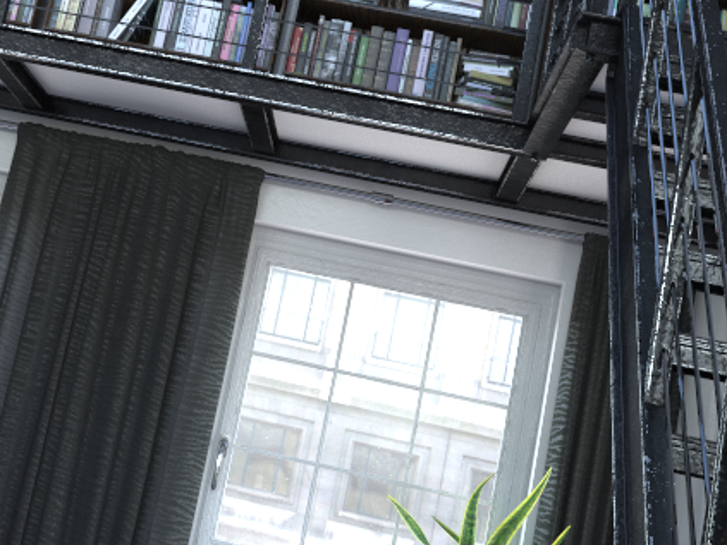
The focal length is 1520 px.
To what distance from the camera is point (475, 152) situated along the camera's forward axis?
5.19 metres

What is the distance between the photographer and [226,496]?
565 centimetres

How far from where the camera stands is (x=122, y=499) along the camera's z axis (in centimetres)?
537

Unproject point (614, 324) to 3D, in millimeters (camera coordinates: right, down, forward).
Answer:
(449, 88, 2857)

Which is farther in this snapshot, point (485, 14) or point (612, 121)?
point (485, 14)

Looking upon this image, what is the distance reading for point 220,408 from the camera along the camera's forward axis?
5.67m

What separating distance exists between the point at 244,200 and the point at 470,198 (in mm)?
814

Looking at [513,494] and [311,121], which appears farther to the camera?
[513,494]

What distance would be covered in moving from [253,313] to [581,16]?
7.95 feet

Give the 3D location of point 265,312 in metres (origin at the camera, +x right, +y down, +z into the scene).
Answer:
(-0.37, 0.15, 5.73)

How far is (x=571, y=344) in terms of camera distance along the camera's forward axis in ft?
18.0

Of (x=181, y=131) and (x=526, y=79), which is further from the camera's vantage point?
(x=181, y=131)

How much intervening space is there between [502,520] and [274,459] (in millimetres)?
832

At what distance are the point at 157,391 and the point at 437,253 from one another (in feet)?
3.69

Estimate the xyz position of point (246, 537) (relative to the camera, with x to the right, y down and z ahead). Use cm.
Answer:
(-43, 95, 563)

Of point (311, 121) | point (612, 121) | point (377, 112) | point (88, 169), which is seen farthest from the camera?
point (88, 169)

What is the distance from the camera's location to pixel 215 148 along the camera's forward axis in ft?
18.4

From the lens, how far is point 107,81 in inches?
205

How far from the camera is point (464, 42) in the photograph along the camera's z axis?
564 cm

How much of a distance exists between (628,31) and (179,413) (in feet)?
8.41

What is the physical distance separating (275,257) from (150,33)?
0.97 m

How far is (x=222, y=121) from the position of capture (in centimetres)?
548

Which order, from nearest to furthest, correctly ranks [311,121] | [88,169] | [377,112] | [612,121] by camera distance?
[612,121]
[377,112]
[311,121]
[88,169]
